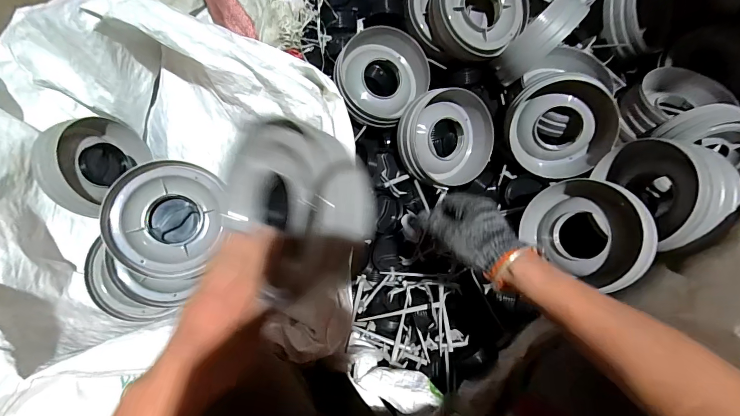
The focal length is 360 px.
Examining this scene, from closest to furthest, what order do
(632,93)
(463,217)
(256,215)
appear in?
1. (256,215)
2. (463,217)
3. (632,93)

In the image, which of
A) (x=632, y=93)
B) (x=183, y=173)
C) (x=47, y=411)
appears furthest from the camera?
(x=632, y=93)

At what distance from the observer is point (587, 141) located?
594 mm

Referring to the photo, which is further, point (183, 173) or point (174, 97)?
point (174, 97)

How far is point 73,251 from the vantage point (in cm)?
58.2

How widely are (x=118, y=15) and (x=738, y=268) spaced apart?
0.804m

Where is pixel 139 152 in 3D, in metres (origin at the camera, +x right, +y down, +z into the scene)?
(-0.436, -0.105, 0.677)

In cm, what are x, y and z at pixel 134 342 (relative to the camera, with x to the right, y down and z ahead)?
(-28.0, 16.0, 42.6)

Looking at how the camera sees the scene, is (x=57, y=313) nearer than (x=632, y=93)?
Yes

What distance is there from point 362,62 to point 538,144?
33.4cm

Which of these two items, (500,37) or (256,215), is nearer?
(256,215)

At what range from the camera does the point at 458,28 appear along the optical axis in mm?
590

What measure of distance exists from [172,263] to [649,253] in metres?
0.629

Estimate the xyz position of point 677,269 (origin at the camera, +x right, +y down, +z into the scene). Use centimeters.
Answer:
(41.9, 8.4, 49.0)

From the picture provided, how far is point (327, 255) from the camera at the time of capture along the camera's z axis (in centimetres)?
27.7

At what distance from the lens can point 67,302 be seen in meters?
0.527

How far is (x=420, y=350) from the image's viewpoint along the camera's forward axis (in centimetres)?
58.7

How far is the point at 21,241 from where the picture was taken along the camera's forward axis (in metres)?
0.486

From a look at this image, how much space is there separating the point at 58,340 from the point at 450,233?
527mm

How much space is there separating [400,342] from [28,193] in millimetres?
602

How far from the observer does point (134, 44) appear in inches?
22.60

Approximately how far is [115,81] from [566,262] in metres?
0.736

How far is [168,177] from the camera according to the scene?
493 millimetres
